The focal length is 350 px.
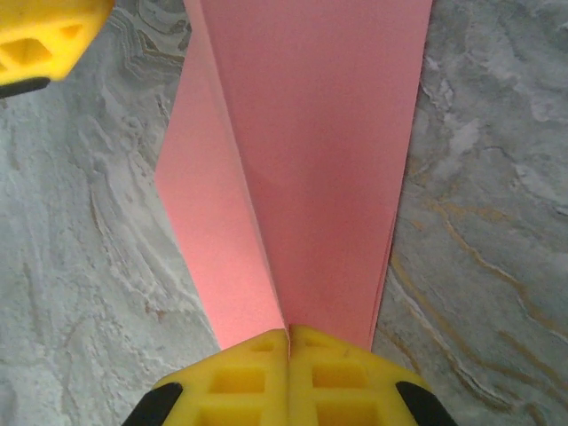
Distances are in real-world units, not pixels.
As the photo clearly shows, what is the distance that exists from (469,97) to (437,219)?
3.3 centimetres

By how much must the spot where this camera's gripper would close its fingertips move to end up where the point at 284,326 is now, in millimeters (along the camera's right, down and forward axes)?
(-1, -3, 7)

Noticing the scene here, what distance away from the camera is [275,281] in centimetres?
10.3

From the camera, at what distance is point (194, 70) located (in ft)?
0.464

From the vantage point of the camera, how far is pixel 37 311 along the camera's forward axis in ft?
0.541

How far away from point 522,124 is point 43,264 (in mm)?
203

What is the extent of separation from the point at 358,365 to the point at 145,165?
0.117 metres

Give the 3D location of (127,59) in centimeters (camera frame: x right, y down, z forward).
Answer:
(-7.6, -7.4, 16.6)

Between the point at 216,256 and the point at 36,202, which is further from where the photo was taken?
the point at 36,202

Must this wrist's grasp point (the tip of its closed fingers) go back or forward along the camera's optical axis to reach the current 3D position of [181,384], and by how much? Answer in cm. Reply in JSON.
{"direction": "back", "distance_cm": 3.0}

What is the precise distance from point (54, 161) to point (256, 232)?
0.453 ft

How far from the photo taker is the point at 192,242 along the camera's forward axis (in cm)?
12.6

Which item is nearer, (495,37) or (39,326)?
(495,37)

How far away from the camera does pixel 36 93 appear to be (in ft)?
0.676

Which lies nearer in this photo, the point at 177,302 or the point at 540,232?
the point at 540,232

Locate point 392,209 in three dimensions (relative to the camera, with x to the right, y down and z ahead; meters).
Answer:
(0.029, -0.001, 0.093)

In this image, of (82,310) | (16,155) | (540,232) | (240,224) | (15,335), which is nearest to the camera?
(540,232)

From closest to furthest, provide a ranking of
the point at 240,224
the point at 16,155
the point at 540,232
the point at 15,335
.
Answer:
the point at 540,232 → the point at 240,224 → the point at 15,335 → the point at 16,155

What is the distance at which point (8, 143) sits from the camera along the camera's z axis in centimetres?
21.3

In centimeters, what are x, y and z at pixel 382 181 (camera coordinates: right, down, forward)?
(2.7, -0.9, 9.5)

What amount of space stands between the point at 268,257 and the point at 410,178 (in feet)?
0.153

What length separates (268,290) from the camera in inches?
4.15

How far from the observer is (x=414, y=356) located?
0.084 metres

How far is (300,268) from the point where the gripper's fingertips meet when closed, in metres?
0.021

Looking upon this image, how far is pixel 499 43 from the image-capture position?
8.8cm

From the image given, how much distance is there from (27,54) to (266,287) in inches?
3.59

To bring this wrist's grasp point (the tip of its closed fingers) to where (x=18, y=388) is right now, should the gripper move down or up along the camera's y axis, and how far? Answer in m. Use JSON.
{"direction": "down", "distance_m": 0.046}
